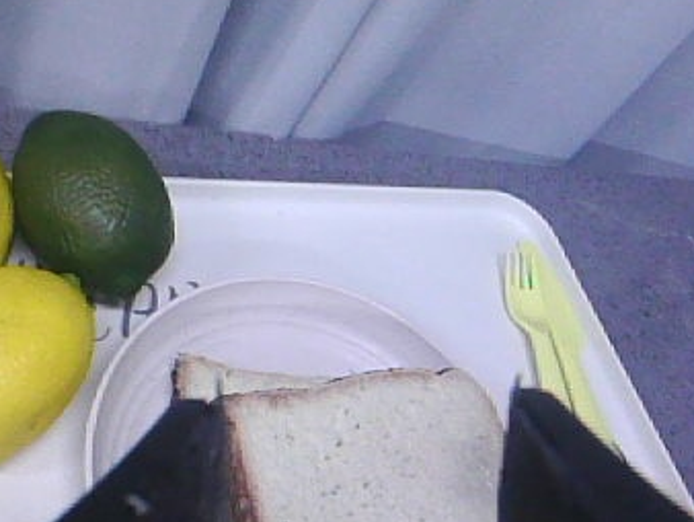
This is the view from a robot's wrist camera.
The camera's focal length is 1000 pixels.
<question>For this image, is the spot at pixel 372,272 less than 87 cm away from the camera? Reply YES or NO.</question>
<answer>YES.</answer>
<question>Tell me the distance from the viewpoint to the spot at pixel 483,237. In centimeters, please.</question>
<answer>Approximately 59.1 cm.</answer>
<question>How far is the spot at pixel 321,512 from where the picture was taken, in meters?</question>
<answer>Approximately 0.384 m.</answer>
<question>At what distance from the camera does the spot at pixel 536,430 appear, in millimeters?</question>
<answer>Approximately 104 mm.</answer>
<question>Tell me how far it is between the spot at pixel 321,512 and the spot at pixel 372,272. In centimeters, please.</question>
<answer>Approximately 18.0 cm.</answer>
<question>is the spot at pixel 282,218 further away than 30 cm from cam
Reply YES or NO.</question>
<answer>YES.</answer>
